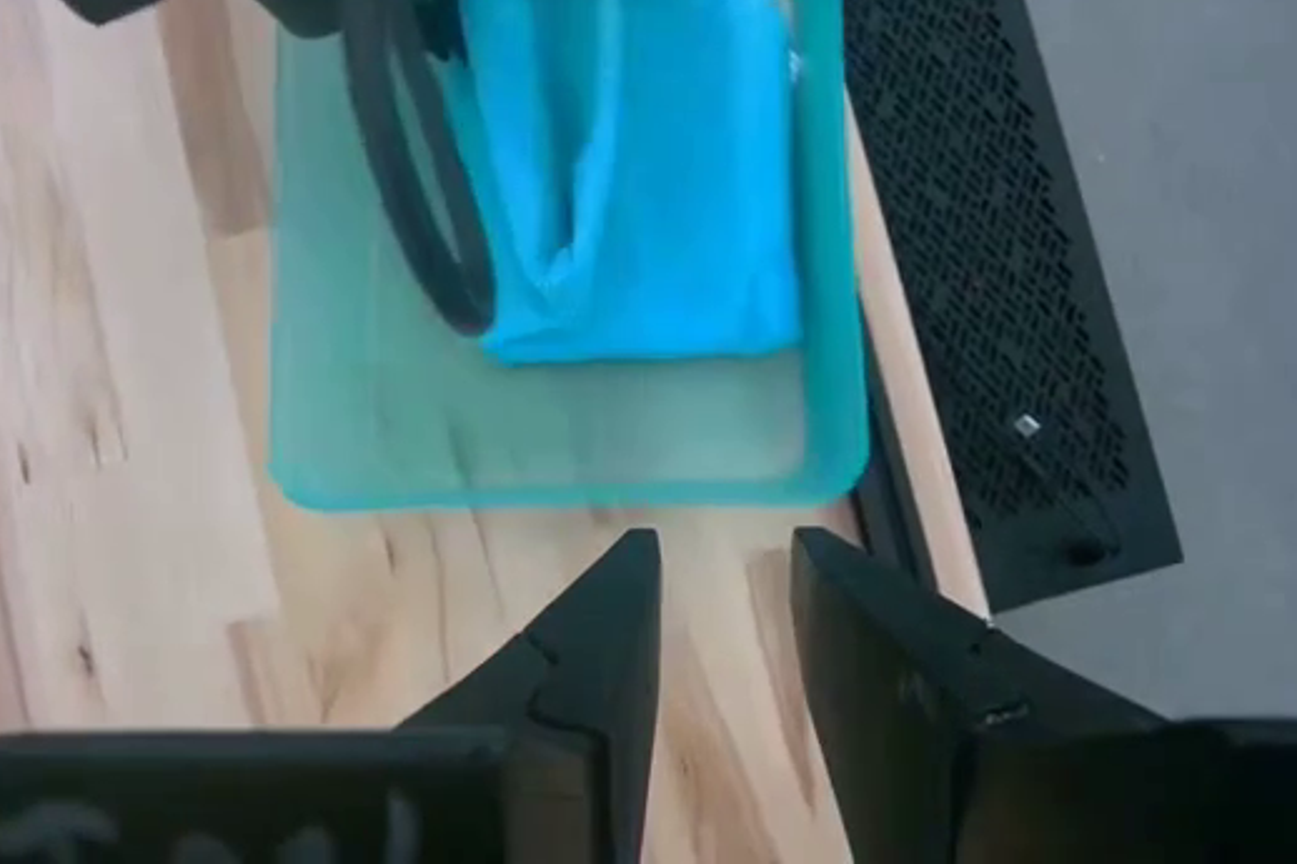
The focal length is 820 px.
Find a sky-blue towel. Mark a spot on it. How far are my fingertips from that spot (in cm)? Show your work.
Where the fingertips would meet: pixel (725, 556), depth ≈ 10.9 cm
Sky-blue towel: pixel (672, 189), depth ≈ 30.1 cm
Ahead = object depth - fingertip depth = 30.1 - 10.9 = 19.2 cm
Right of the fingertips ≈ -0.1 cm
Down from the fingertips ≈ -10.3 cm
Straight-line distance = √(ahead² + right² + down²) = √(19.2² + (-0.1)² + (-10.3)²) = 21.8 cm
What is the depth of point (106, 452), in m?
0.310
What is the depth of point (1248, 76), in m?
1.255
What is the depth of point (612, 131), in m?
0.295
